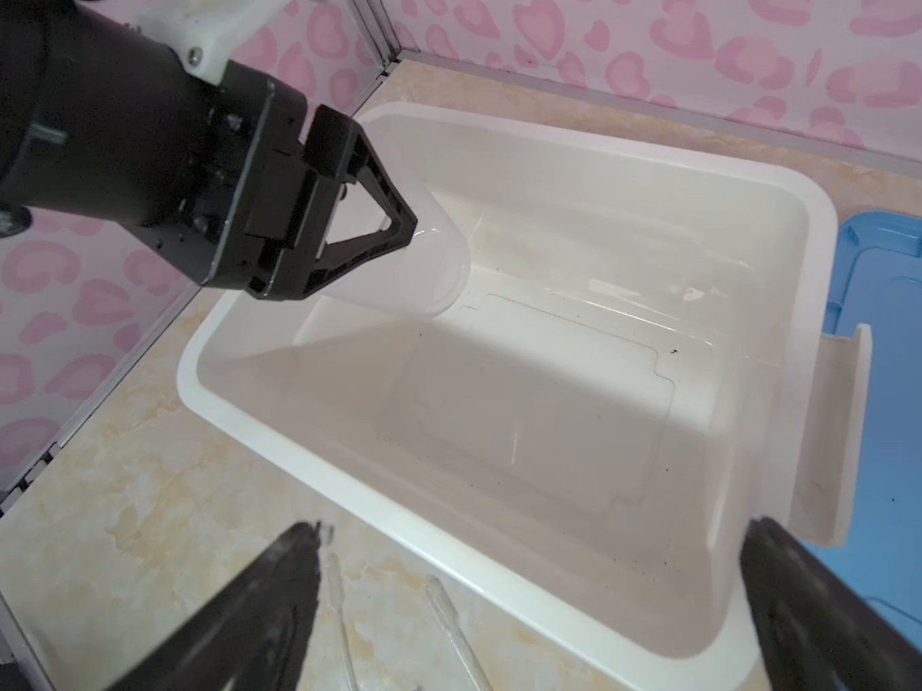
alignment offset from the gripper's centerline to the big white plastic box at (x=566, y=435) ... Right: 3.3 centimetres; down: 18.2 centimetres.
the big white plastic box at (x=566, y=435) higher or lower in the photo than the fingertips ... Higher.
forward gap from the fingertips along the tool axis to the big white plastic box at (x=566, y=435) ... 21.9 centimetres.
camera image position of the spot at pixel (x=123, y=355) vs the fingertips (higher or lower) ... Higher.
